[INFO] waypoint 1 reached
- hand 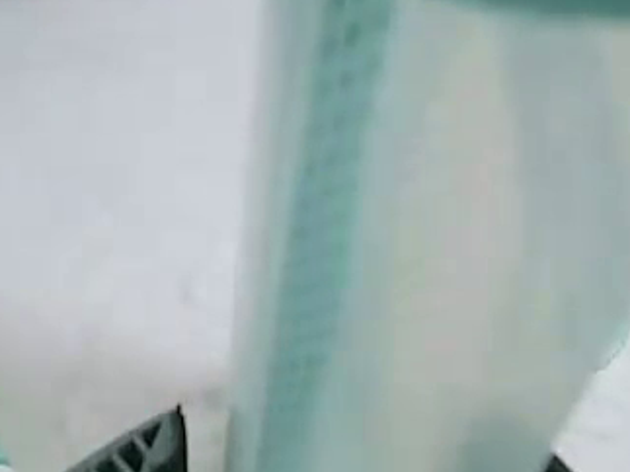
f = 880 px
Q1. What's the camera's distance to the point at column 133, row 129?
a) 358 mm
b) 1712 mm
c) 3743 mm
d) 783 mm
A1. a

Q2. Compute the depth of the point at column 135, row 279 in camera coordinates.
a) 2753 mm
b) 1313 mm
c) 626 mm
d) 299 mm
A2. d

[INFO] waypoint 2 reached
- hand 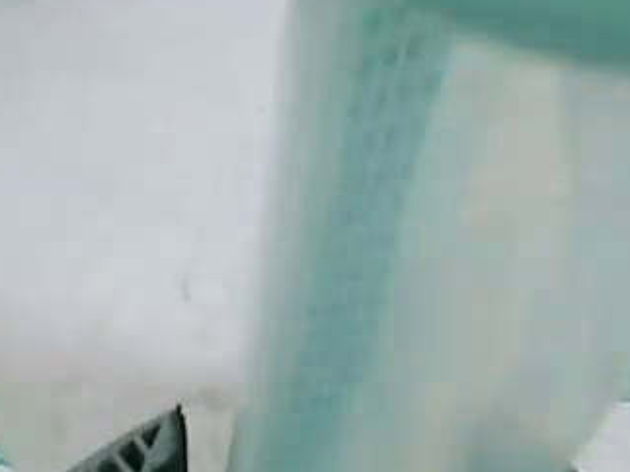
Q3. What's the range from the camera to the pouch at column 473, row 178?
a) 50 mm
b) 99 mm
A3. b

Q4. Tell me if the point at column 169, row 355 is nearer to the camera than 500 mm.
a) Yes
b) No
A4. a

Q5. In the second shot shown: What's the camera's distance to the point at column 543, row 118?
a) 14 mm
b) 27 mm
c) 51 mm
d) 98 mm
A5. d

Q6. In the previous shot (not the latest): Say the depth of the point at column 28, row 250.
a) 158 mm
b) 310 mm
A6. b

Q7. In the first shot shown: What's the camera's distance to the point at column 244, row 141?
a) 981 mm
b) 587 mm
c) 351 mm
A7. c

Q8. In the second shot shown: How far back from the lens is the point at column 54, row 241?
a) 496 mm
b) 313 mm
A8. b

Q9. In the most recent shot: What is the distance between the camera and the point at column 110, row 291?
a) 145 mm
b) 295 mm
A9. b

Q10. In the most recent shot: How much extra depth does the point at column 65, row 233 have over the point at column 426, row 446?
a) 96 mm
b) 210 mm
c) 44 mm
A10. b

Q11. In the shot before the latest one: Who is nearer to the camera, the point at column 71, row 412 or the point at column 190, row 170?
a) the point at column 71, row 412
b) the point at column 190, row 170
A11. a

